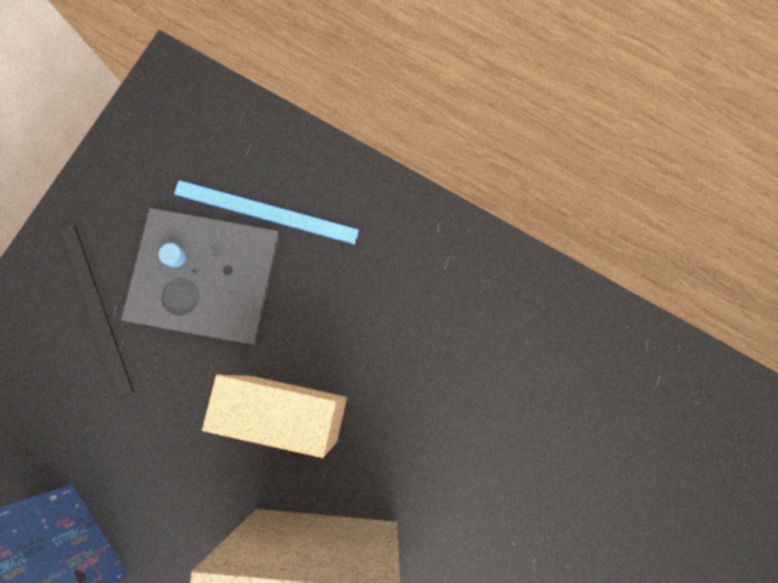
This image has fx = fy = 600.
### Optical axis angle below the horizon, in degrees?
81°

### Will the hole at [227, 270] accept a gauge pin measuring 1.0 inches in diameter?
no

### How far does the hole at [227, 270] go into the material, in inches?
0.3 inches

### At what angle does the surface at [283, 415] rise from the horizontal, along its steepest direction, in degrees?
0°

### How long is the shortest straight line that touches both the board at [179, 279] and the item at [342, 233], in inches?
0.4 inches

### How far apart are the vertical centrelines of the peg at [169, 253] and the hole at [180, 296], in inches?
1.8 inches

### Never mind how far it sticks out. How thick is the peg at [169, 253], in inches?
1.0 inches

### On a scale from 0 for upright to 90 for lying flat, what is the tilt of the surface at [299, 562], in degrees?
0°

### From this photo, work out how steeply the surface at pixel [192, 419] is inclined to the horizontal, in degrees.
0°

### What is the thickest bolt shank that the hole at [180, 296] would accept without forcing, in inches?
1.7 inches

